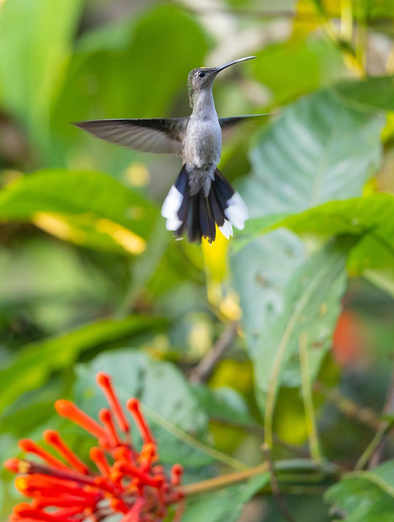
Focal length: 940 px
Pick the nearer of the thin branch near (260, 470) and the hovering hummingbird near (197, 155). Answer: The hovering hummingbird.
